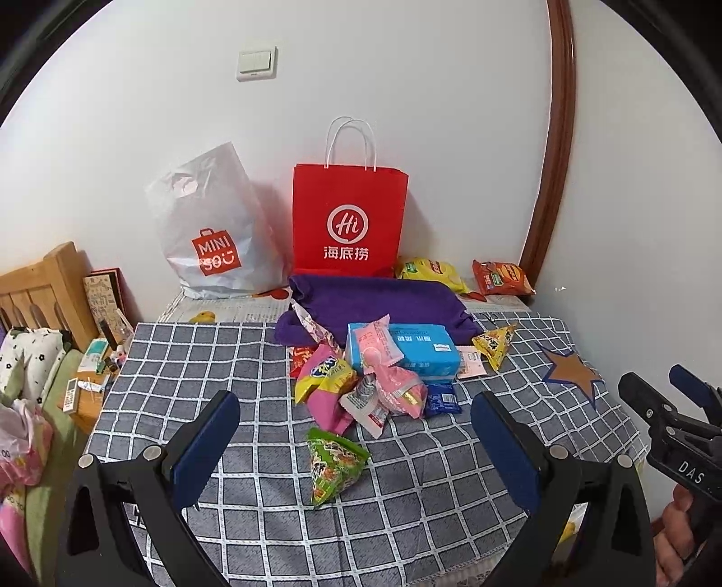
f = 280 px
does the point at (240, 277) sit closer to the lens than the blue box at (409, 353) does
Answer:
Nope.
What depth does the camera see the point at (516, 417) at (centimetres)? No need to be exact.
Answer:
33 centimetres.
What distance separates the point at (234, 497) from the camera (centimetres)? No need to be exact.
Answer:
22 centimetres.
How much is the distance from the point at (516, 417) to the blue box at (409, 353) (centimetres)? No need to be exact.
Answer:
19 centimetres.
